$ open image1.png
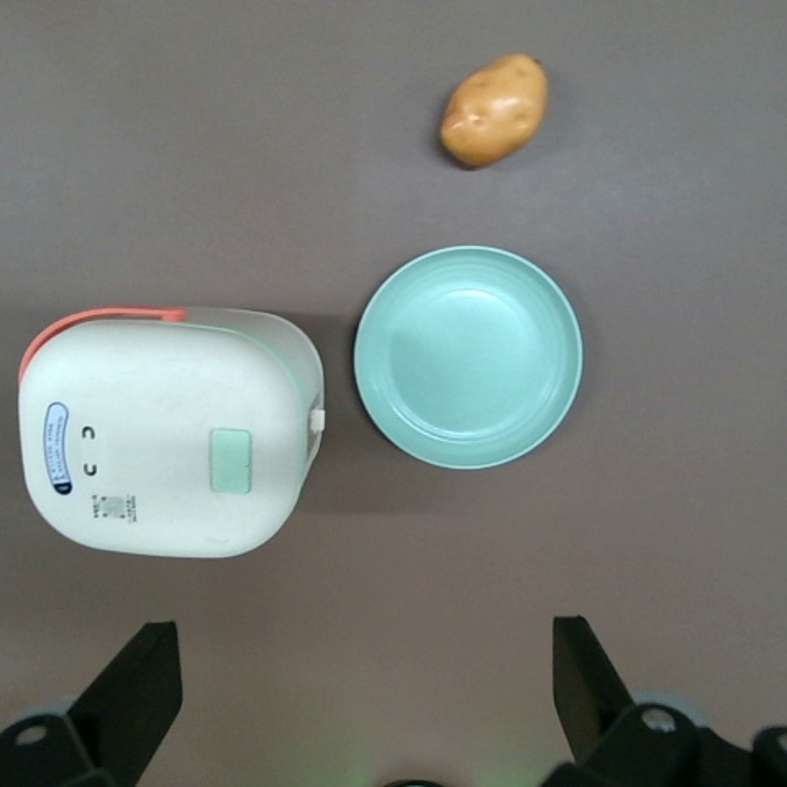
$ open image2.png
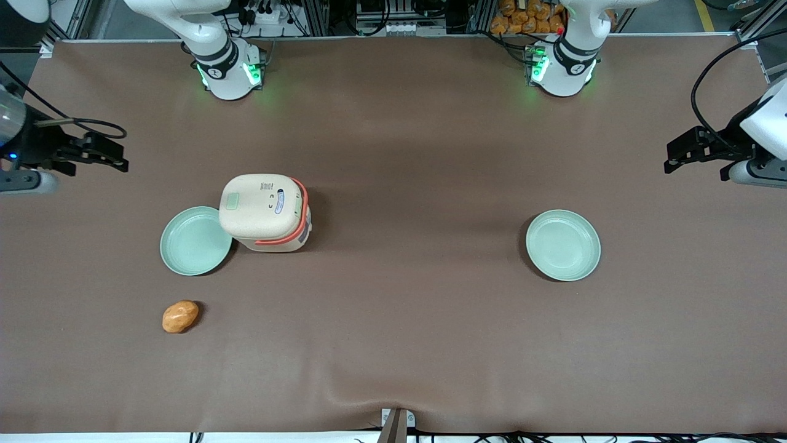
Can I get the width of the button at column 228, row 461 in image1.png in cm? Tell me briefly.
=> Roughly 2.6 centimetres.
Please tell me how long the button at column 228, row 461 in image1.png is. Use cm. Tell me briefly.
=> close to 4.2 centimetres
